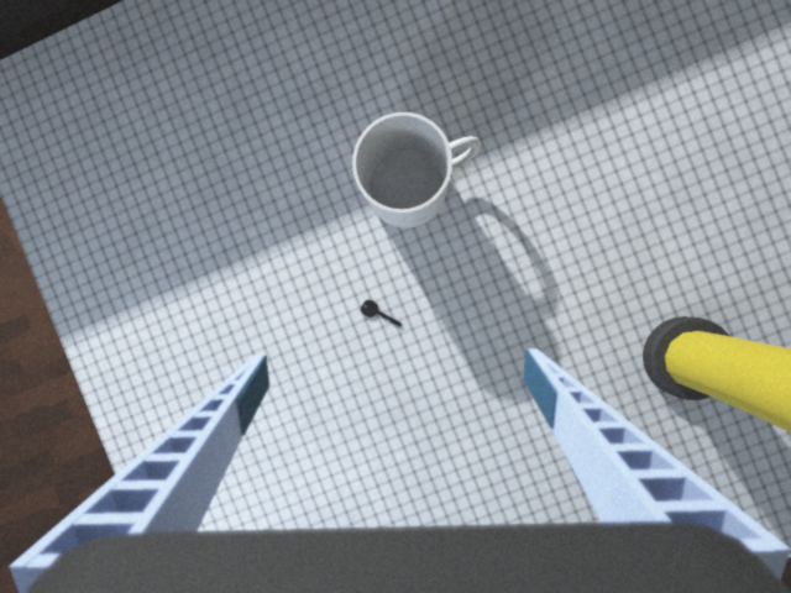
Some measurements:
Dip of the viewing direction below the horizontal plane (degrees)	86°
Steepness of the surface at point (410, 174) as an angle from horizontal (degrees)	0°
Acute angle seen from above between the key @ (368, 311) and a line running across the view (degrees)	28°
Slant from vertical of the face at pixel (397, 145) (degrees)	1°
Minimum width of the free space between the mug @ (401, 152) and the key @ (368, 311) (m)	0.09 m
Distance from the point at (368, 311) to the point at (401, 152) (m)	0.19 m
